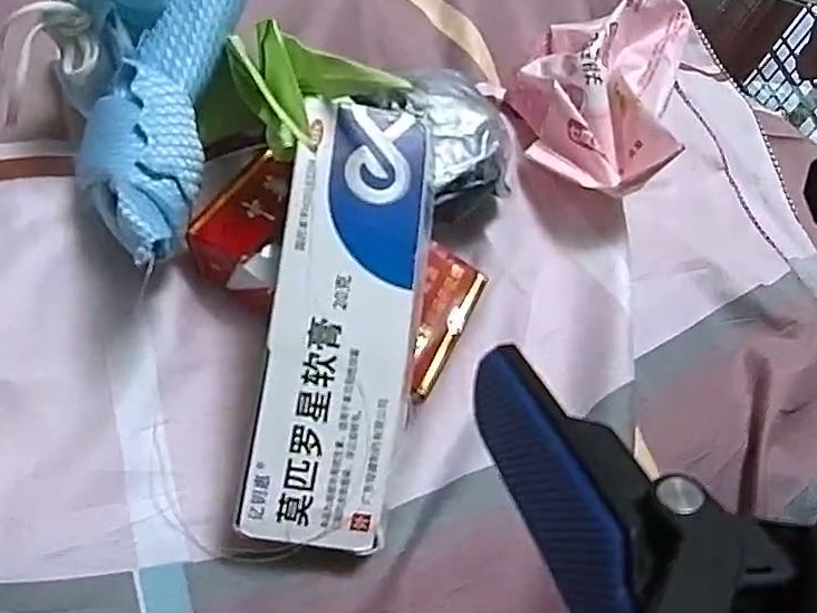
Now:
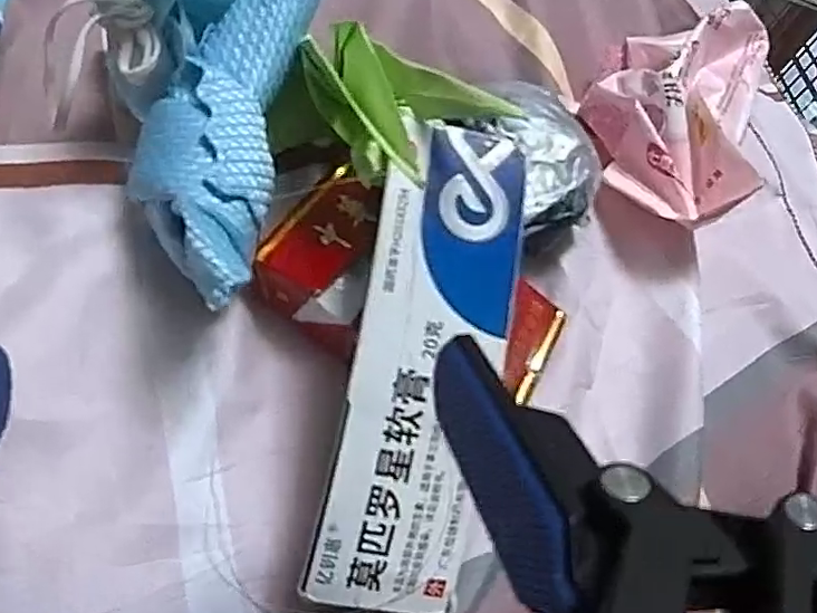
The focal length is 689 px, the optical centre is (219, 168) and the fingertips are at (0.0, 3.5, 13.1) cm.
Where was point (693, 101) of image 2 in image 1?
[614, 78]
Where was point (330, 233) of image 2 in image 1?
[256, 208]
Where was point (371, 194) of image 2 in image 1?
[289, 171]
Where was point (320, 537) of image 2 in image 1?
[250, 475]
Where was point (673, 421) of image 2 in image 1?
[602, 377]
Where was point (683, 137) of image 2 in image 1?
[604, 113]
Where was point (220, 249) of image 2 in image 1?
[148, 217]
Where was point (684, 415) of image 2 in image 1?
[613, 371]
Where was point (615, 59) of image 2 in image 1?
[540, 46]
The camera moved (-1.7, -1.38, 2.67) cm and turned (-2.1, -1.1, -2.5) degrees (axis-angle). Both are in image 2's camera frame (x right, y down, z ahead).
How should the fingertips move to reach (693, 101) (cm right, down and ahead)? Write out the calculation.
Same point in image 1: (614, 78)
Lens distortion: too large to triangulate
Depth ≈ 24.6 cm
Right of the camera ≈ 20.6 cm
Down from the camera ≈ -2.9 cm
Offset = (right, down, depth) - fingertips = (20.6, -2.9, 24.6) - (0.0, 3.5, 13.1) = (20.6, -6.4, 11.5) cm
Would the fingertips close on that exact spot? no
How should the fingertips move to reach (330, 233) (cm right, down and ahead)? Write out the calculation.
Same point in image 1: (256, 208)
Lens distortion: small
With the camera's turn undone = (256, 208) rotated by (2.1, 1.1, 2.5) degrees = (268, 185)
Disparity in x = 268 - 330 = -62 px
Pixels from centre = 268 - 219 = 49 px
Depth = (focal length · move right - pixels from centre · move ahead) / disparity = (689 · (-1.7) - 49 · 2.67) / (-62) = (-1171.3 - 130.83) / (-62) = -1302.13 / (-62) = 21.0 cm
Right of the camera = (x - centre x) · depth / focal length = (330 - 219) · 21.0 / 689 = 3.4 cm
Down from the camera = (y - centre y) · depth / focal length = (233 - 168) · 21.0 / 689 = 2.0 cm
Offset = (right, down, depth) - fingertips = (3.4, 2.0, 21.0) - (0.0, 3.5, 13.1) = (3.4, -1.5, 7.9) cm
Would the fingertips close on that exact spot? no
